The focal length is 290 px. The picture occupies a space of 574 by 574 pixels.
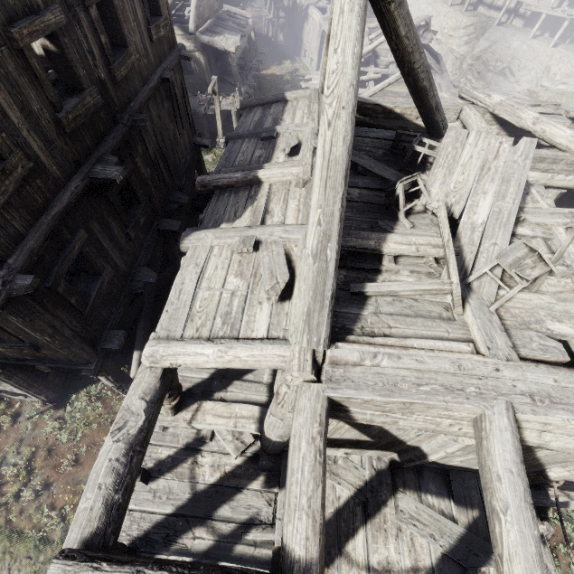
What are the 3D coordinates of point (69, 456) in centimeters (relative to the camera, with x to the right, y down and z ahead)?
(-566, 443, 752)

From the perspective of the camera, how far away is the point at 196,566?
103 inches

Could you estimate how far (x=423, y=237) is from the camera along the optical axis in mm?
4888

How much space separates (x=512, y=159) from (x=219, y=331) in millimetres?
5675

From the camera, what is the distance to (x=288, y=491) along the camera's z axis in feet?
9.83

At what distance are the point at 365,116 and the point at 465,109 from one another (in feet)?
9.48

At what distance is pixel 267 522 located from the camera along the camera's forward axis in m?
5.05

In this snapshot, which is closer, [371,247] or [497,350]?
[497,350]

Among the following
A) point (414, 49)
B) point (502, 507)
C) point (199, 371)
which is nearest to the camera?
point (502, 507)

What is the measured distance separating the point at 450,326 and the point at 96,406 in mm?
9310

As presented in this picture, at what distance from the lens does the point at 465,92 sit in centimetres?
896

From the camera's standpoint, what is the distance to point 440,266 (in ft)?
15.8

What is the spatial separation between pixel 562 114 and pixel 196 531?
1441 centimetres

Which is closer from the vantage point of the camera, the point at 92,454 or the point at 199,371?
the point at 199,371

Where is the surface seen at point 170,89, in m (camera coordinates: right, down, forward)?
(-3.51, -5.95, 8.73)

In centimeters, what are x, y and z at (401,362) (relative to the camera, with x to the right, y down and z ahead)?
(144, 96, 363)

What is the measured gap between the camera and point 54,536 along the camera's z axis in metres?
6.72

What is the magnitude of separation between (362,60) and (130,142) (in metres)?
26.6

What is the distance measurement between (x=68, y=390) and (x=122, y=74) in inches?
337

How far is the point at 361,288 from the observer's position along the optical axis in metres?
4.34

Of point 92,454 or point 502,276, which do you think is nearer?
point 502,276

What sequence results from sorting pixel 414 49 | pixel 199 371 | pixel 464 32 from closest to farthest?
pixel 414 49, pixel 199 371, pixel 464 32

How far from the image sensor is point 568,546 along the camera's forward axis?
462cm
